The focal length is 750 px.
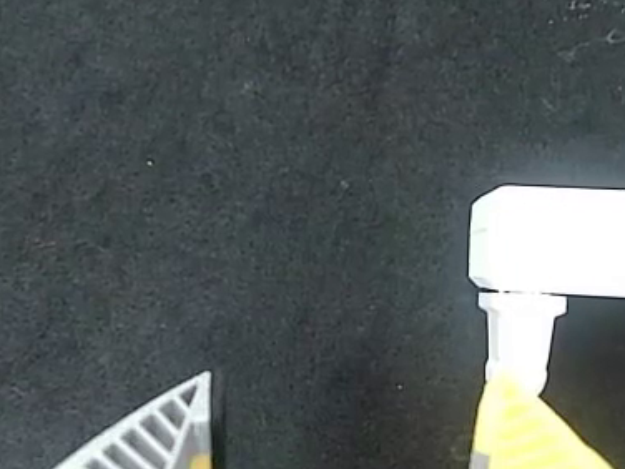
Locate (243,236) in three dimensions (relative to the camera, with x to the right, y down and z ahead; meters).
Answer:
(-0.016, 0.001, 0.173)

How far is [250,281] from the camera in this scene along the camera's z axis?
0.171 meters

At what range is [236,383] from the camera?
16.6cm

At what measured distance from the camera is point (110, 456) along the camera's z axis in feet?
0.343

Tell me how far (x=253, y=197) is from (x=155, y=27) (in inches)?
1.86

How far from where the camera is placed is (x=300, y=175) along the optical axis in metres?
0.177

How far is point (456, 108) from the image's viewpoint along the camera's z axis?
18.3cm

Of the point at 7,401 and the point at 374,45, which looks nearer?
the point at 7,401

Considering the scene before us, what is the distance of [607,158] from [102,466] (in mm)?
137

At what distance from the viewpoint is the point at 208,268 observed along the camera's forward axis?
0.171 meters

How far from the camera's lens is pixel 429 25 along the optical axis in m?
0.186

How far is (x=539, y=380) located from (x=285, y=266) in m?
0.059

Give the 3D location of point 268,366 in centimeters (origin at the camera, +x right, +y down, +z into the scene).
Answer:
(-1.0, 3.0, 16.8)

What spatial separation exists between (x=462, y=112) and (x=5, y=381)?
4.78 inches

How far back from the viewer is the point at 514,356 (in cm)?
15.6

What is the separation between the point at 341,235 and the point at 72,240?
6.2 cm

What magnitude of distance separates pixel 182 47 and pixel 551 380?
0.114m

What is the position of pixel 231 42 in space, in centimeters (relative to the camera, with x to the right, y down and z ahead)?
(-1.9, -4.5, 18.1)

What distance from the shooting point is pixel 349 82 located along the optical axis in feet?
0.596

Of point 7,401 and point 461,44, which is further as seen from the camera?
point 461,44
